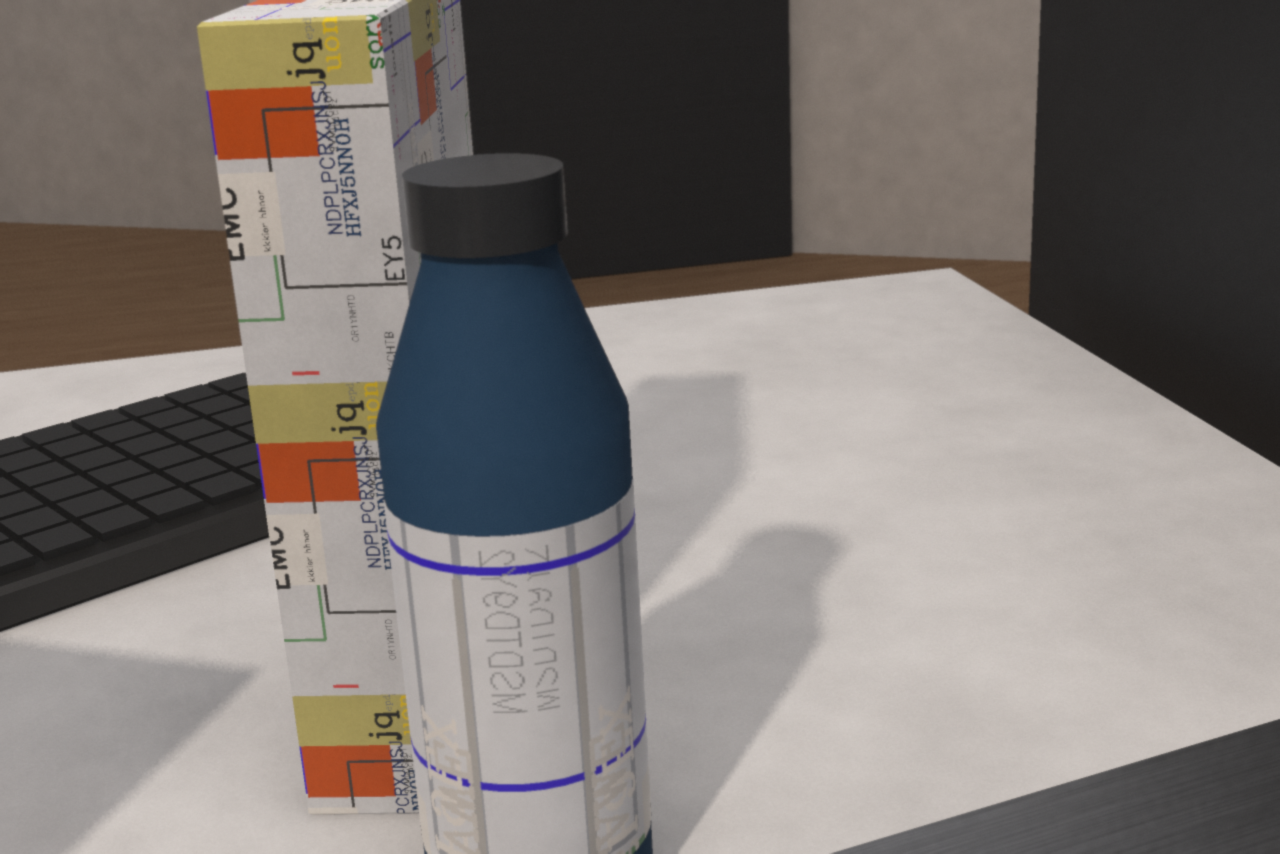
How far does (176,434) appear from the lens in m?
0.583

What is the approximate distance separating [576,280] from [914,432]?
287.1 cm

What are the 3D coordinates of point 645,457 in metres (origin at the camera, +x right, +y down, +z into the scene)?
(0.002, 0.011, 0.586)

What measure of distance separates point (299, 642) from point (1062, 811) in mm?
173

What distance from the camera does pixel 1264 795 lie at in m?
0.349

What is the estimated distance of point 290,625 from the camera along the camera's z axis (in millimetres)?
362

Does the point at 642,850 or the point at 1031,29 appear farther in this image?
the point at 1031,29

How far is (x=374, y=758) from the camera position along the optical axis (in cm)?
37.4

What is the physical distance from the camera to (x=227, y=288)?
3517 millimetres

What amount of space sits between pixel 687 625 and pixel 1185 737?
14.0 centimetres

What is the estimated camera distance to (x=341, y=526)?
0.353 m

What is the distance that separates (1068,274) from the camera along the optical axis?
0.790 m

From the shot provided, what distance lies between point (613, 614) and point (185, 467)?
0.283 meters

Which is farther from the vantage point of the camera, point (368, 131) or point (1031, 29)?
point (1031, 29)

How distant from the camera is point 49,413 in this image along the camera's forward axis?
0.664 meters

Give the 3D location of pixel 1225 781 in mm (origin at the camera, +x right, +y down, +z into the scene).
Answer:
(130, 79, 355)
